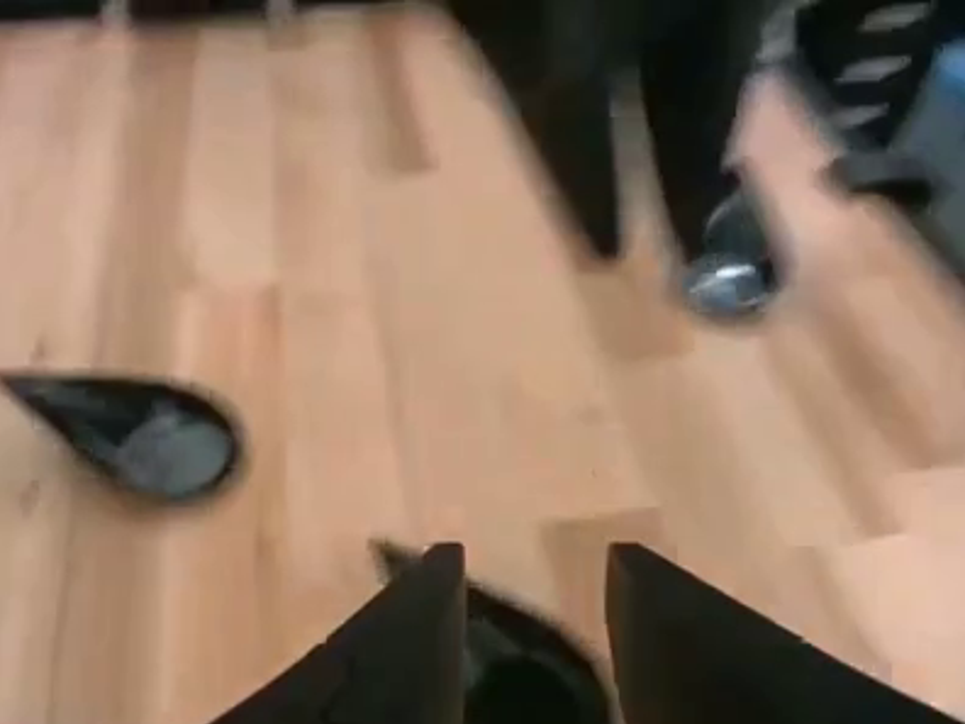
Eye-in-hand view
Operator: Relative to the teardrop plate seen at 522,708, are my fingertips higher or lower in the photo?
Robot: Higher.
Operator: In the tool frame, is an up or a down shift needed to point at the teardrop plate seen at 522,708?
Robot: Down.
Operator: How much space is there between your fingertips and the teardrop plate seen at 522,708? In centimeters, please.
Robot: About 14.2cm.
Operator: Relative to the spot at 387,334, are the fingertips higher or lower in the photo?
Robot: Lower.
